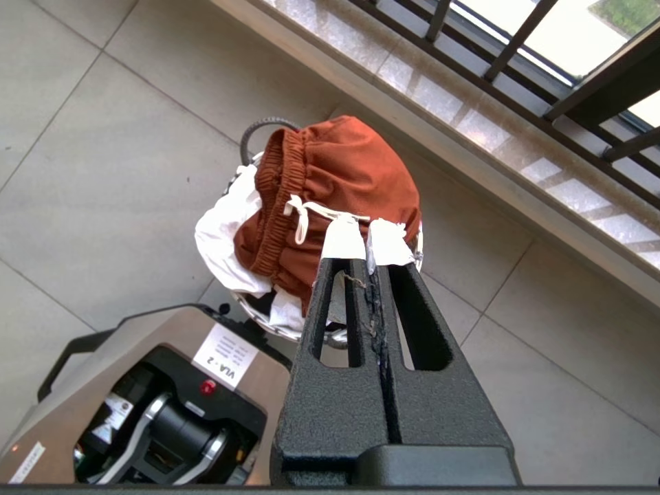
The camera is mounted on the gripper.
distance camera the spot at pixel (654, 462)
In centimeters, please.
Looks like 110 centimeters.

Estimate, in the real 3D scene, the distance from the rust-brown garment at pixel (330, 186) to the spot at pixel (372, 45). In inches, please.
That's roughly 16 inches.

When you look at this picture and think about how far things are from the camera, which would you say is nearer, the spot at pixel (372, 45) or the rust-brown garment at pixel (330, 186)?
The rust-brown garment at pixel (330, 186) is nearer.

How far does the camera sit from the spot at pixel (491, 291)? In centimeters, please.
It's 115 centimeters away.

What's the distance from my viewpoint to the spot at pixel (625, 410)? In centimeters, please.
111 centimeters, roughly.

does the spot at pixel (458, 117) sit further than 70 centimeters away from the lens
yes

